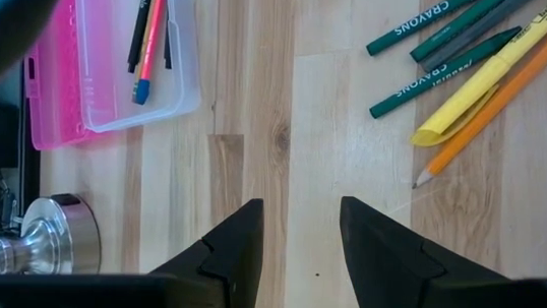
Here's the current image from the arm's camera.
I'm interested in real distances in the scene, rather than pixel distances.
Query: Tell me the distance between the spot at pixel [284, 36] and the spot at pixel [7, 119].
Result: roughly 2778 mm
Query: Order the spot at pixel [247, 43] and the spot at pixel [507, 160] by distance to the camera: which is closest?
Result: the spot at pixel [507, 160]
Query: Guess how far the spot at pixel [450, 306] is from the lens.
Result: roughly 50 mm
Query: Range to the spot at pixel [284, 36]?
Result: roughly 254 mm
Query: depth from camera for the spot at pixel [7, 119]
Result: roughly 2293 mm
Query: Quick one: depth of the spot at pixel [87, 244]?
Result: roughly 369 mm
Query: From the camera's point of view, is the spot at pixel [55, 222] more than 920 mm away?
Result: no
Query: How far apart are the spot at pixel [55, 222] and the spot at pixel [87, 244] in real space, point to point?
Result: roughly 46 mm
